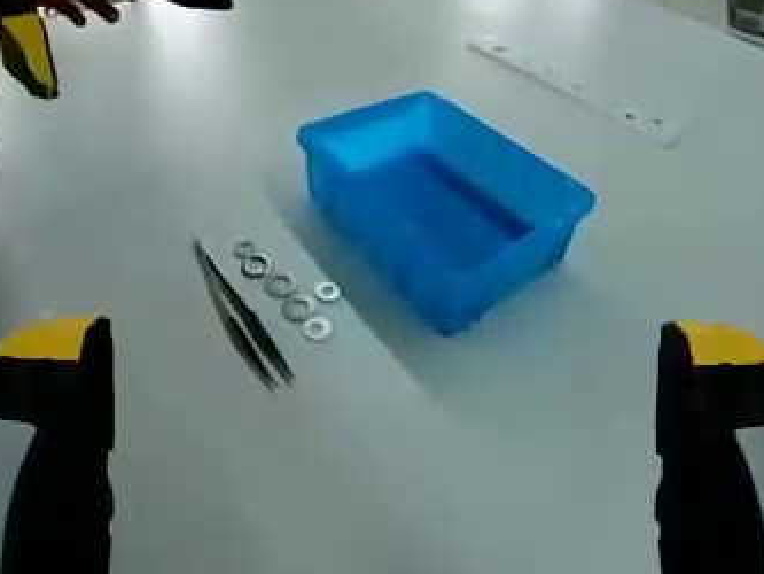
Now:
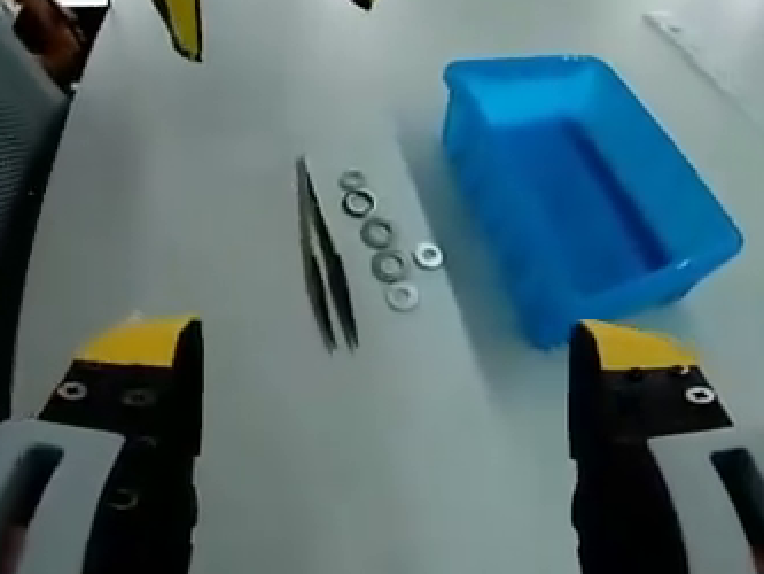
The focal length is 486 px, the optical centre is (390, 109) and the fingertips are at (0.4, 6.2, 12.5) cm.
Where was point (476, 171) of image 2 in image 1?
[346, 212]
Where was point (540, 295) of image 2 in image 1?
[433, 293]
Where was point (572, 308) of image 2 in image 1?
[461, 293]
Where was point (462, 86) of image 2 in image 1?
[316, 144]
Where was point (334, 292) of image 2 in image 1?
[259, 342]
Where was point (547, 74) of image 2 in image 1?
[387, 116]
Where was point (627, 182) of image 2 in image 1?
[480, 183]
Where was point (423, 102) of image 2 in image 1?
[284, 169]
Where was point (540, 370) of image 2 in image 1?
[455, 356]
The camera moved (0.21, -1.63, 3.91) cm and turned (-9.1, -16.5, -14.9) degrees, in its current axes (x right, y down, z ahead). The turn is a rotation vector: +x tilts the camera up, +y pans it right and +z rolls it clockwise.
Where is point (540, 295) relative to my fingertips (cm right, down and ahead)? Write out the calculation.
In image 1: (433, 293)
Lens distortion: too large to triangulate
Estimated depth ≈ 19.6 cm
Right of the camera ≈ 6.6 cm
Down from the camera ≈ 8.2 cm
From the fingertips = (right, down, depth) - fingertips = (6.6, 8.2, 19.6) - (0.4, 6.2, 12.5) = (6.2, 2.0, 7.1) cm
Between the fingers? no
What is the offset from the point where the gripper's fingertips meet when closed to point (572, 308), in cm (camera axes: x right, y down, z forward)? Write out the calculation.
In image 1: (461, 293)
Lens distortion: too large to triangulate
Estimated depth ≈ 17.1 cm
Right of the camera ≈ 7.2 cm
Down from the camera ≈ 7.9 cm
From the fingertips = (right, down, depth) - fingertips = (7.2, 7.9, 17.1) - (0.4, 6.2, 12.5) = (6.8, 1.7, 4.6) cm
Between the fingers? no
